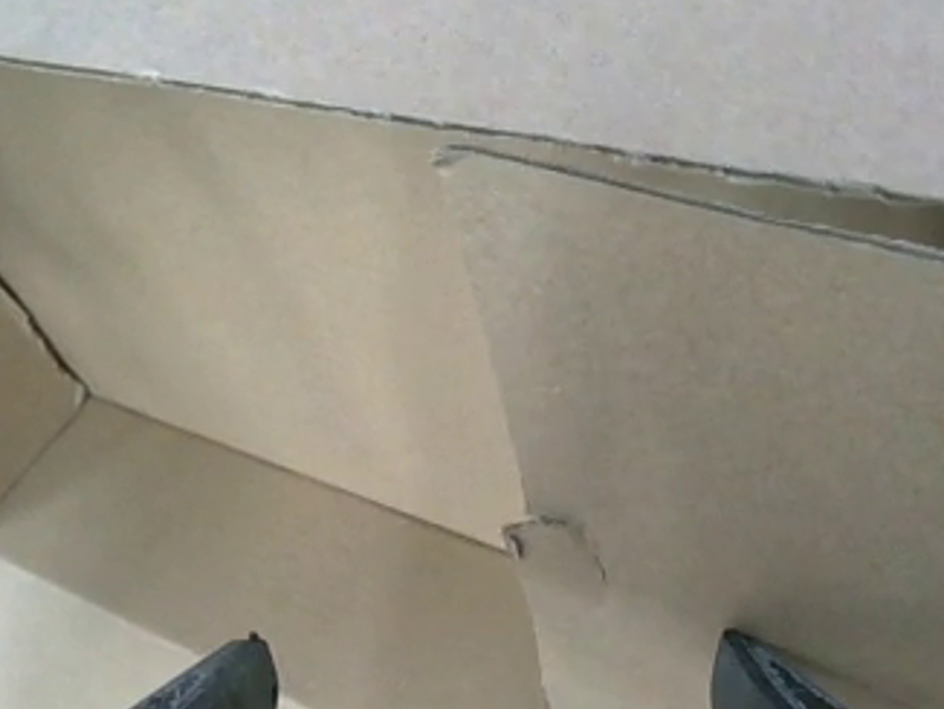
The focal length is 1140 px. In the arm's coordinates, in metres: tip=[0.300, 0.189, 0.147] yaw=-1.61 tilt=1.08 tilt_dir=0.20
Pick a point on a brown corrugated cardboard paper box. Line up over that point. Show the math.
Brown corrugated cardboard paper box: at (557, 253)
Spot straight below the gripper: (574, 668)
Offset right in the image ≈ 0.023 m
Offset up in the image ≈ 0.039 m
Image right, in the arm's axes = (cos(yaw), sin(yaw)) = (cos(-1.61), sin(-1.61)) = (-0.039, -0.999)
Image up, in the arm's axes = (-sin(yaw), cos(yaw)) = (0.999, -0.039)
Move = offset right × image right + offset up × image up = 0.023 × (-0.039, -0.999) + 0.039 × (0.999, -0.039) = (0.038, -0.024) m
Goal = tip + move = (0.300, 0.189) + (0.038, -0.024) = (0.338, 0.165) m
Length of the move = √(0.038² + (-0.024)²) = 0.045 m
Lined up before moving (within 0.02 m)? 0.045 ≥ 0.02, so no
